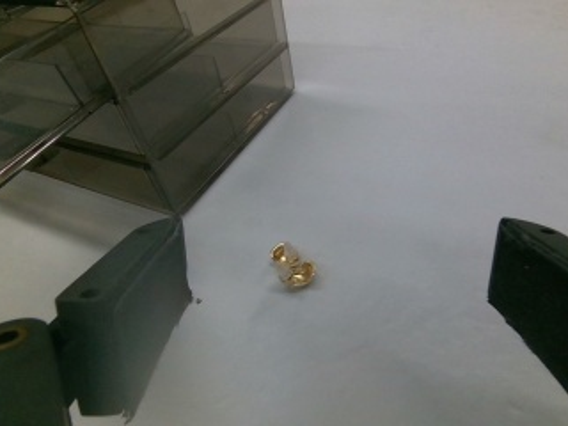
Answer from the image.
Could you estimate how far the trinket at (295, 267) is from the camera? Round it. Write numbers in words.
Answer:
sixteen centimetres
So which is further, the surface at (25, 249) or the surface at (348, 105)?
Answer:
the surface at (348, 105)
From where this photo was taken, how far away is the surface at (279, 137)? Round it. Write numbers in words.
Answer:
twenty-four centimetres
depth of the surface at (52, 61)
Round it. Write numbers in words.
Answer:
fourteen centimetres
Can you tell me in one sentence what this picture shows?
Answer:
A small shiny gold item lies on a white surface between two dark gripper fingers, with a see-through smoky plastic box with compartments behind it at the upper left.
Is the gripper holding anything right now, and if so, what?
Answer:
No, nothing.
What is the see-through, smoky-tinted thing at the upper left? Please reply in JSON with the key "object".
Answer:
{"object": "transparent plastic box with compartments"}
